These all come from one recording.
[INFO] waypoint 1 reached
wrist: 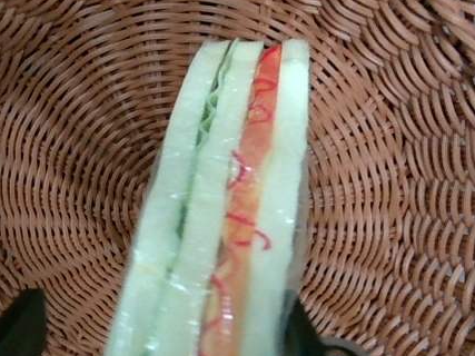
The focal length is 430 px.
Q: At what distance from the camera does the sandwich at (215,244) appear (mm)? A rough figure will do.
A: 134 millimeters.
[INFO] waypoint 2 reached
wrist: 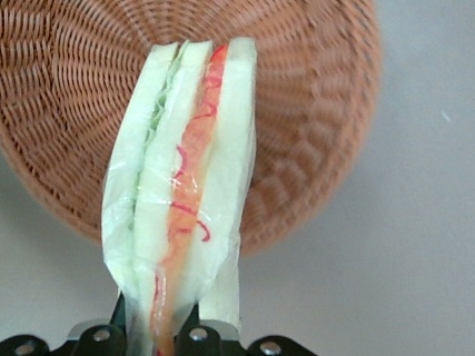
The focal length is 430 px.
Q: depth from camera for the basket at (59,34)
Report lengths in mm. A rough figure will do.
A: Maybe 336 millimeters.
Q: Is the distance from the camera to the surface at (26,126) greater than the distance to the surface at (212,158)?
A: yes
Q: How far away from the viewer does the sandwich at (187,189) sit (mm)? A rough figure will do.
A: The camera is 145 millimeters from the sandwich at (187,189).
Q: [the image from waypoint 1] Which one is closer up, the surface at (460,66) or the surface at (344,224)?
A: The surface at (460,66), by the look of it.
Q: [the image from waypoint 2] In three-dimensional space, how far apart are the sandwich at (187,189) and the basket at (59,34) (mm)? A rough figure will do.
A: I get 260 millimeters.
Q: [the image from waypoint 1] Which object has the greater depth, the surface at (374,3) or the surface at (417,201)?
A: The surface at (417,201) is the farther one.
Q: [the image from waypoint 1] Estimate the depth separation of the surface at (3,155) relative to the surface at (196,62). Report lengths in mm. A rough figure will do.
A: The gap is 41 millimeters.
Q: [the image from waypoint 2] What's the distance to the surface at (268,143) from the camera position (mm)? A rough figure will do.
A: Looks like 346 millimeters.
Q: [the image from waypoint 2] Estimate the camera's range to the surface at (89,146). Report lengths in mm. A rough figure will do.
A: 364 millimeters, roughly.
